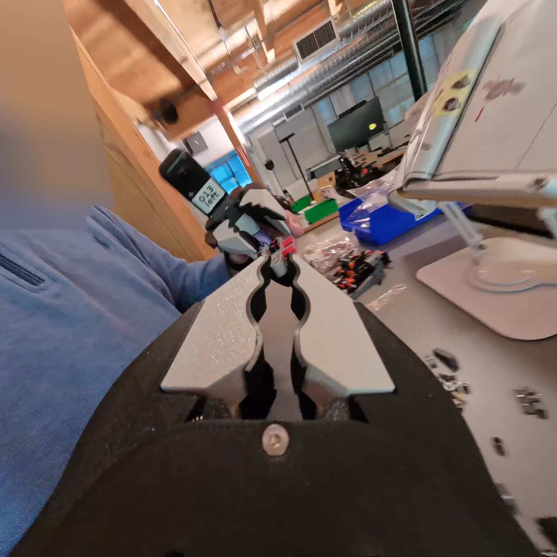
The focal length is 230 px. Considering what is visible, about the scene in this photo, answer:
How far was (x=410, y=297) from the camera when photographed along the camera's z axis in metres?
0.426

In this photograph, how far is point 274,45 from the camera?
3907 millimetres

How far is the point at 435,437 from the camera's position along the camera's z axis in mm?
54

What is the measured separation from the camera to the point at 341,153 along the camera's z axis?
6.192 feet

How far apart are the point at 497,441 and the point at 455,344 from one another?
0.123 metres

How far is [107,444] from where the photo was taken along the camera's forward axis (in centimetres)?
5.2

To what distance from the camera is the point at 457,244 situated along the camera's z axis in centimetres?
48.7

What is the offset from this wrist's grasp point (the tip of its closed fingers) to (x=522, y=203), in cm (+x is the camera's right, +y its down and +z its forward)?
(24.8, -6.2, 8.5)

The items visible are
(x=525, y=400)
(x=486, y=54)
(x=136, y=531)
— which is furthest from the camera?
(x=486, y=54)

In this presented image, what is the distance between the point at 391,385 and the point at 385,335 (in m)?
0.019

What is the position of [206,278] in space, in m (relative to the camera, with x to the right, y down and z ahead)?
(-0.134, 0.000, 0.436)

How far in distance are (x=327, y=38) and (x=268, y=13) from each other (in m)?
1.144

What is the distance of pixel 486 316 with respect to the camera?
32.0cm

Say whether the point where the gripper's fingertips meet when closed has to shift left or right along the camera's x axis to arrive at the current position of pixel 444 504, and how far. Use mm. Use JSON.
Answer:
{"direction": "right", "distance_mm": 29}

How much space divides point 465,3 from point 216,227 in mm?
8388

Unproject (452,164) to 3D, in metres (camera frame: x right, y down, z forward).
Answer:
(0.229, -0.150, 0.308)

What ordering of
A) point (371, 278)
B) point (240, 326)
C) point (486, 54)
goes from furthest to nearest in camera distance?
point (371, 278), point (486, 54), point (240, 326)

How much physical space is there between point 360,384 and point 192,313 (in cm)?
6.2

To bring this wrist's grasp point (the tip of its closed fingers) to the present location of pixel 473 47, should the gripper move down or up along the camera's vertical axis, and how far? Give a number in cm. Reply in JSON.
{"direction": "up", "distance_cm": 28.5}

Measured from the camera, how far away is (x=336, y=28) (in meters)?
3.671

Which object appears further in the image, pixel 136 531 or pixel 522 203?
pixel 522 203

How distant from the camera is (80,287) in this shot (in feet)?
0.818

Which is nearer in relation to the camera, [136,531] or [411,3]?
[136,531]

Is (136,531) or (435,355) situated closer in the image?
(136,531)

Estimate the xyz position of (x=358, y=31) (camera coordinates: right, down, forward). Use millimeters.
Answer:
(1292, -3993, 3777)

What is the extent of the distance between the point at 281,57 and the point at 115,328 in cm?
527.6

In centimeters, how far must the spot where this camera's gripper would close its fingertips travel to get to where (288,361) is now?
33.0
